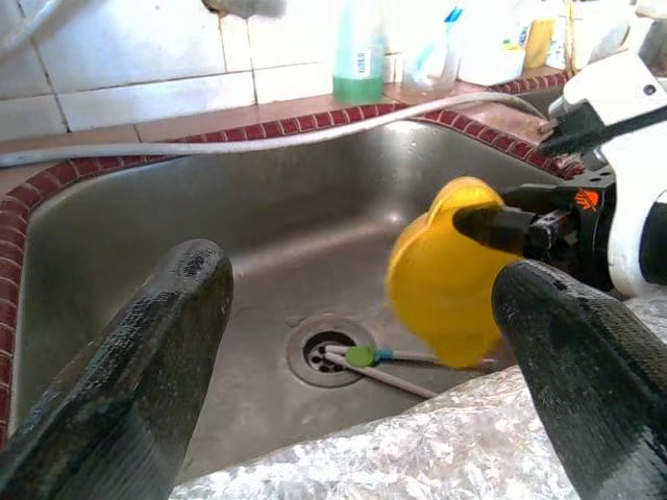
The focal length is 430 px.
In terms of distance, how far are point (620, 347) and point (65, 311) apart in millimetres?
325

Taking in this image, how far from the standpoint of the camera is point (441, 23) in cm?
46.8

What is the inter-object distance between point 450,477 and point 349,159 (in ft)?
1.257

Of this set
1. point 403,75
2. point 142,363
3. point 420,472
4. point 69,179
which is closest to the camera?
point 142,363

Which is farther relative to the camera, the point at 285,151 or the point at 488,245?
the point at 285,151

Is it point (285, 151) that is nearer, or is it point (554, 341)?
point (554, 341)

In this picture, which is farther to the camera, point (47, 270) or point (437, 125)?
point (437, 125)

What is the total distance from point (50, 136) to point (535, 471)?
1.491ft

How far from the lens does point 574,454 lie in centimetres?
7.4

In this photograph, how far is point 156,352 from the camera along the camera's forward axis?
6.3cm

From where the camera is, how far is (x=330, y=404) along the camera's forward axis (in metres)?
0.355

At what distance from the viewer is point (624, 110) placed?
0.192m

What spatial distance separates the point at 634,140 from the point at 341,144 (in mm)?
291

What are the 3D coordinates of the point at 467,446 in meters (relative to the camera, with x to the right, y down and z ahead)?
(0.037, 0.055, 0.117)

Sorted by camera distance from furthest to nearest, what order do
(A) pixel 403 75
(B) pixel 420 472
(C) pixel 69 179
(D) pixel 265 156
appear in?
(A) pixel 403 75 > (D) pixel 265 156 > (C) pixel 69 179 > (B) pixel 420 472

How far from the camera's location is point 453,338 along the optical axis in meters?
0.305

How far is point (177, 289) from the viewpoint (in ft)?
0.255

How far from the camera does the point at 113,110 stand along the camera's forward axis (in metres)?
0.409

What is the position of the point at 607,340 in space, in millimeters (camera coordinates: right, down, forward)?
(43, 14, 67)

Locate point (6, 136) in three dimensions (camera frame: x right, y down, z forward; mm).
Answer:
(-298, -102, 377)

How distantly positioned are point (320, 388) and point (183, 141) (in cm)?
25.7

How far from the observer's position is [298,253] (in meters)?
0.485

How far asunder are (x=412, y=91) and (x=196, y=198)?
0.293m
